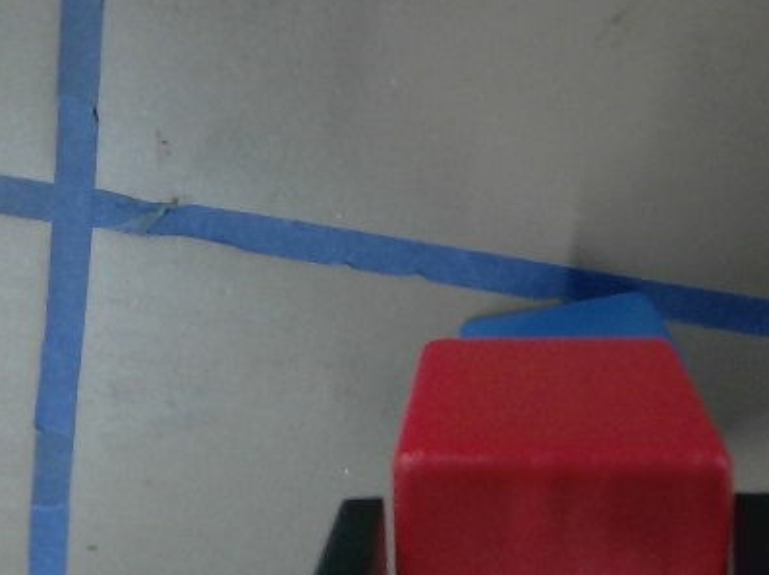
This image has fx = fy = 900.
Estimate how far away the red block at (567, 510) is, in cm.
13.7
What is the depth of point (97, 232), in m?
0.22
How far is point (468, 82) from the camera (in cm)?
21.3
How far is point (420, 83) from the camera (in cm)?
21.3
